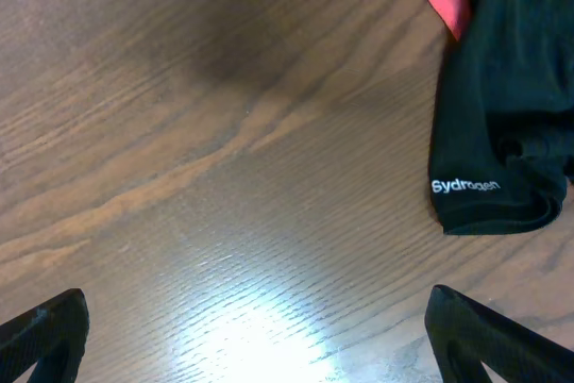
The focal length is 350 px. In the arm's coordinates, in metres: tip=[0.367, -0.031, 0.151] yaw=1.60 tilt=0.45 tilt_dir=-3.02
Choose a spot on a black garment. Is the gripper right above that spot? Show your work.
Black garment: at (512, 117)
Where the gripper would land: (264, 240)
Gap right in the image ≈ 0.174 m
Gap up in the image ≈ 0.089 m
Image right, in the arm's axes = (cos(yaw), sin(yaw)) = (cos(1.60), sin(1.60)) = (-0.029, 1.000)
Image up, in the arm's axes = (-sin(yaw), cos(yaw)) = (-1.000, -0.029)
Move = gap right × image right + gap up × image up = 0.174 × (-0.029, 1.000) + 0.089 × (-1.000, -0.029) = (-0.094, 0.171) m
Goal = tip + move = (0.367, -0.031) + (-0.094, 0.171) = (0.273, 0.140) m
Length of the move = √((-0.094)² + 0.171²) = 0.195 m
Lined up (within 0.02 m)? 0.195 ≥ 0.02, so no
